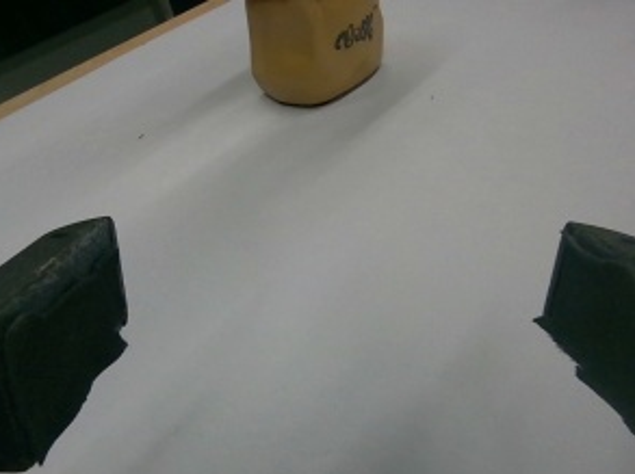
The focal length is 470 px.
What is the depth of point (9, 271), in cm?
7.5
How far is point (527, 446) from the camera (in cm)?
12.5
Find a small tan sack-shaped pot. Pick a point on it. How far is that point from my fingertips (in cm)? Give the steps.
Where the fingertips would meet: at (343, 268), depth ≈ 11.2 cm
Small tan sack-shaped pot: at (315, 48), depth ≈ 25.4 cm
Forward = object depth - fingertip depth = 25.4 - 11.2 = 14.2 cm
Right of the fingertips ≈ -0.2 cm
Down from the fingertips ≈ -11.6 cm
Straight-line distance = sqrt(forward^2 + right^2 + down^2) = sqrt(14.2^2 + (-0.2)^2 + (-11.6)^2) = 18.3 cm
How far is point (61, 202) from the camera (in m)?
0.26
